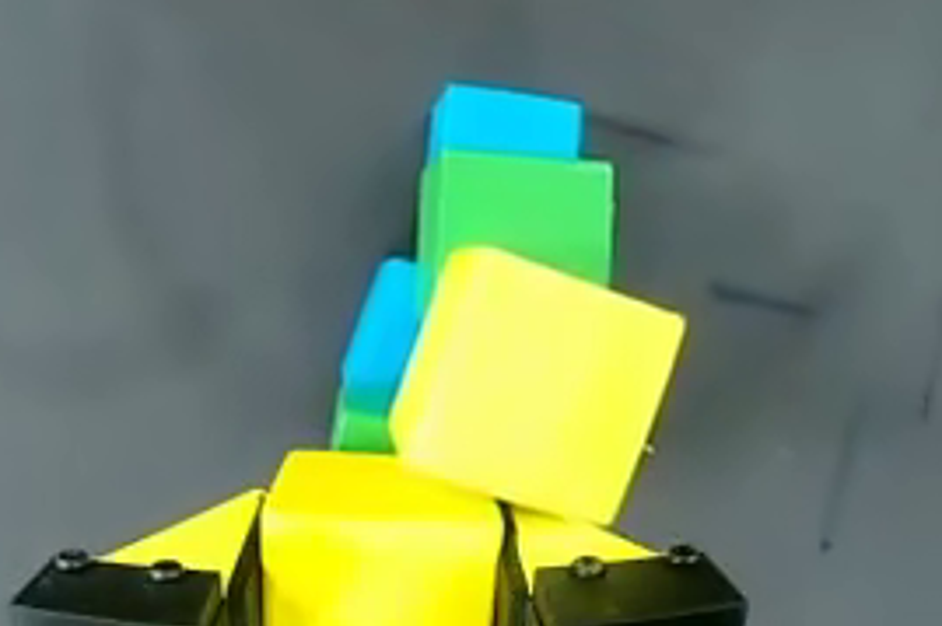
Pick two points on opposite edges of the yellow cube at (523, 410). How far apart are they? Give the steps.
True span ≈ 3.0 cm
Edge pixels: (494, 494), (572, 276)
Apparent span = sqrt((572 - 494)^2 + (494 - 276)^2) = 232 px
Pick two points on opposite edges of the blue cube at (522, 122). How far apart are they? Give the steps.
True span ≈ 3.3 cm
Edge pixels: (432, 122), (583, 122)
Apparent span = 583 - 432 = 151 px
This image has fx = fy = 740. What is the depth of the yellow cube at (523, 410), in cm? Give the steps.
Depth = focal length * true span / apparent span = 740 * 3.0 / 232 = 9.6 cm
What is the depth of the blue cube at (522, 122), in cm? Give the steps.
Depth = focal length * true span / apparent span = 740 * 3.3 / 151 = 16.2 cm
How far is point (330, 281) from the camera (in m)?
0.178
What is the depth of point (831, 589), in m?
0.186
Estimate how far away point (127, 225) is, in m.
0.174
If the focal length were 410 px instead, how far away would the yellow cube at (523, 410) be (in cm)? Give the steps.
Depth = focal length * true span / apparent span = 410 * 3.0 / 232 = 5.3 cm
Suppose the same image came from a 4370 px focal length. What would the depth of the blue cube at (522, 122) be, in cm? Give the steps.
Depth = focal length * true span / apparent span = 4370 * 3.3 / 151 = 95.5 cm
